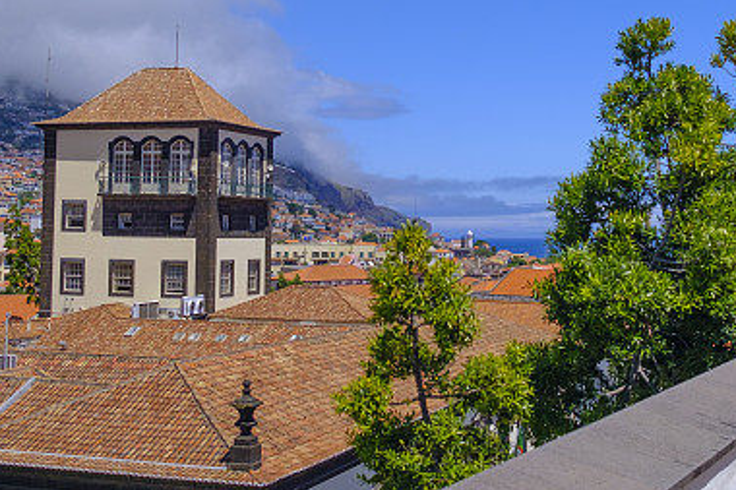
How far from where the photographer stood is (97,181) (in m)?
52.5

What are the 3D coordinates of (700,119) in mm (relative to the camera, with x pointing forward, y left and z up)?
(14723, -4696, 1773)

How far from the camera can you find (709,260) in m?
13.9

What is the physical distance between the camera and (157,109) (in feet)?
172

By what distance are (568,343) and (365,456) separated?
3.55 meters

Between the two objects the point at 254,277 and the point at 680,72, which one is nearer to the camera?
the point at 680,72

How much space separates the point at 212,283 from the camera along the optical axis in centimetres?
5081

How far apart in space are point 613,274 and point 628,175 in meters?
1.63

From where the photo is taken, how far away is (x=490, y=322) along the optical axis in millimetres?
38773

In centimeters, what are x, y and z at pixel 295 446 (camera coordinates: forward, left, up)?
(2132, 139, -390)

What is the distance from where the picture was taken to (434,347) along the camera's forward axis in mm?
18364

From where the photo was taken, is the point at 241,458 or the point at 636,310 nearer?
the point at 636,310

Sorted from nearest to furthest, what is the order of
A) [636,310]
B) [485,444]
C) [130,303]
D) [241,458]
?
[636,310] → [485,444] → [241,458] → [130,303]

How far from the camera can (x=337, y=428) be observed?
23.3 meters

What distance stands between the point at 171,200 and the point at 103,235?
3.73 metres

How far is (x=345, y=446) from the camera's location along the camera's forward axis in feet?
72.5

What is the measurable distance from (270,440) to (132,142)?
1320 inches

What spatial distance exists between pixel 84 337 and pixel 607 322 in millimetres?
27985

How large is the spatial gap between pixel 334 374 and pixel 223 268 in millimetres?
25565

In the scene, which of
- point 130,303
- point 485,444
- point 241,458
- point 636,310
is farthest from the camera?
point 130,303

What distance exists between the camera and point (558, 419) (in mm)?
15440

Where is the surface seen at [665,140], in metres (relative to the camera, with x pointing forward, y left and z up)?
(14.76, -4.20, 1.47)

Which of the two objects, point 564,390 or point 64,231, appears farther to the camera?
point 64,231
